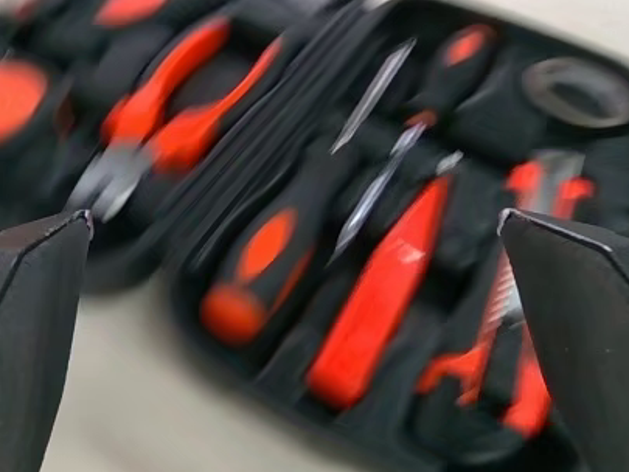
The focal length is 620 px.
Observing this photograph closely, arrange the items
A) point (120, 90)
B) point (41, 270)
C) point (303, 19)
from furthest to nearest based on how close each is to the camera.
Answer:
point (303, 19), point (120, 90), point (41, 270)

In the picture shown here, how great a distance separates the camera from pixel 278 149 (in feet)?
0.784

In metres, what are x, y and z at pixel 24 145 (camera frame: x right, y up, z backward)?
(-0.109, 0.034, -0.218)

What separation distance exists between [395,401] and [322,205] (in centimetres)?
7.4

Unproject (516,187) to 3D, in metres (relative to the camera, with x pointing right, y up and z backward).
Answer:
(0.082, 0.020, -0.257)

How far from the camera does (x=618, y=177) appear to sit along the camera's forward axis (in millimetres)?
257

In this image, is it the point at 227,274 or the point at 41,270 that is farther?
the point at 227,274

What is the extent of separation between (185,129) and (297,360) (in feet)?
0.342

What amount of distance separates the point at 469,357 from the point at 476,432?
0.082ft

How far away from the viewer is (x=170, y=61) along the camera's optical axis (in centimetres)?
26.0

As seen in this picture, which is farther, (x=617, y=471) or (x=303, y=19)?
(x=303, y=19)

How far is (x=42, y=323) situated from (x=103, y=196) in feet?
0.491

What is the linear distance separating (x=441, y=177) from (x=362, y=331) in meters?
0.080

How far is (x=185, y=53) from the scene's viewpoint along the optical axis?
0.876ft

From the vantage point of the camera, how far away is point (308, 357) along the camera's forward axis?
19.2cm

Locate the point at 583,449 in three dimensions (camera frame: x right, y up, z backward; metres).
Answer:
(0.035, -0.028, -0.085)

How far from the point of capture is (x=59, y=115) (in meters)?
0.231

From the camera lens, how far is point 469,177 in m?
0.247

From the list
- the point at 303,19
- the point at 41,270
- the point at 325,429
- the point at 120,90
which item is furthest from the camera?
the point at 303,19

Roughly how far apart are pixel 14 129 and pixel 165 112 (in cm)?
6.1

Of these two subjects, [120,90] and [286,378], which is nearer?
[286,378]

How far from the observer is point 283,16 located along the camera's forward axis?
11.76 inches

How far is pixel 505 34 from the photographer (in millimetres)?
316
